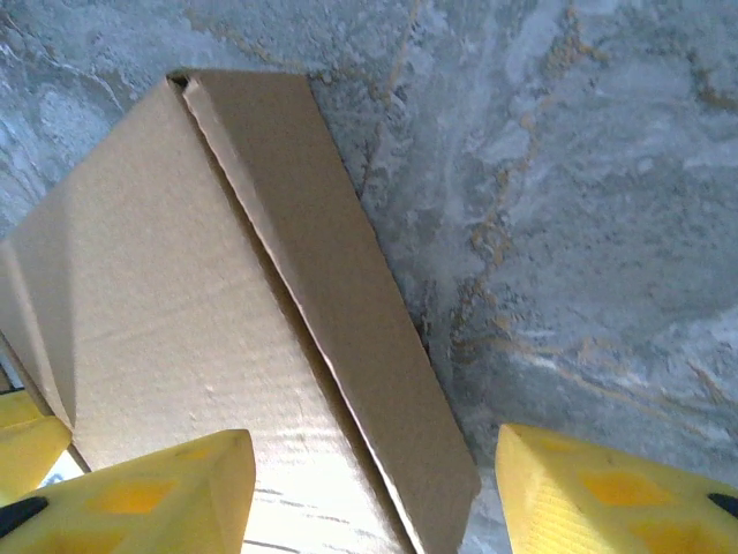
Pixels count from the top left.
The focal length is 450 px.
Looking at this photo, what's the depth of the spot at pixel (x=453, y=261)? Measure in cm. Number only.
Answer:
12.5
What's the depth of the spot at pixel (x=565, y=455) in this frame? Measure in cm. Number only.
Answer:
7.5
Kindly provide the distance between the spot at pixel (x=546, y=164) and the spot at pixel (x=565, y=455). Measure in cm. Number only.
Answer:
6.3
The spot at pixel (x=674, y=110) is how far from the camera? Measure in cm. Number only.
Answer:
8.8
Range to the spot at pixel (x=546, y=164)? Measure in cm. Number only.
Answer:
10.4
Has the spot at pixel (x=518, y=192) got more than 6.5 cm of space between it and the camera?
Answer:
Yes
